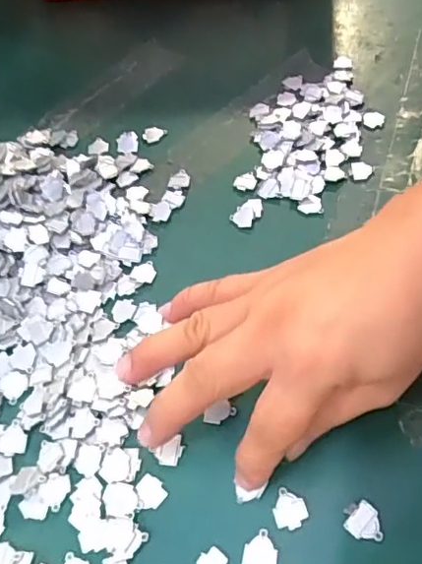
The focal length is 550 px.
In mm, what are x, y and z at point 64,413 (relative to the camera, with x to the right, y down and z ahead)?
(-72, 64, 287)

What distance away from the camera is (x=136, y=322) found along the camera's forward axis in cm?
31.1

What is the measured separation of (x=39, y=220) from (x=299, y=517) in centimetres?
22.2

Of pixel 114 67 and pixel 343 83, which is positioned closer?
pixel 343 83

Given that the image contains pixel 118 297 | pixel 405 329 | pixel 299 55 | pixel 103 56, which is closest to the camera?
pixel 405 329

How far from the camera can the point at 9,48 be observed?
0.463 meters

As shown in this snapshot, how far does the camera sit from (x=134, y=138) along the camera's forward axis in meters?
0.386

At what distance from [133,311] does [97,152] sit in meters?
0.133

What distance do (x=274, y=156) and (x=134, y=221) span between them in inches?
4.00

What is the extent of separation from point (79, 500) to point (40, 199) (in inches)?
7.33

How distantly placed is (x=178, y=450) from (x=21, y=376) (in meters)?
0.094

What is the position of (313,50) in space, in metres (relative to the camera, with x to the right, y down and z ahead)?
(0.081, -0.184, 0.418)

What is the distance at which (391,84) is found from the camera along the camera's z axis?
1.264 feet

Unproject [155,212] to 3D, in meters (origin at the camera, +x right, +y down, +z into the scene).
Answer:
(-0.035, -0.045, 0.348)

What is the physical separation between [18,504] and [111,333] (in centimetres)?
9.0

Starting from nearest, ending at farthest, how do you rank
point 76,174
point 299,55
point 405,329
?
point 405,329 → point 76,174 → point 299,55

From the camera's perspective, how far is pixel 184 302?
275 millimetres

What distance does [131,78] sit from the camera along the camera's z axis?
0.422m

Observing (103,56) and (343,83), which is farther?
(103,56)

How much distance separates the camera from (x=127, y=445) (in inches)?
10.90

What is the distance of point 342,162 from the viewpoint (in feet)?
1.145

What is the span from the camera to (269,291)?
23.6 cm

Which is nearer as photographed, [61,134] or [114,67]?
[61,134]
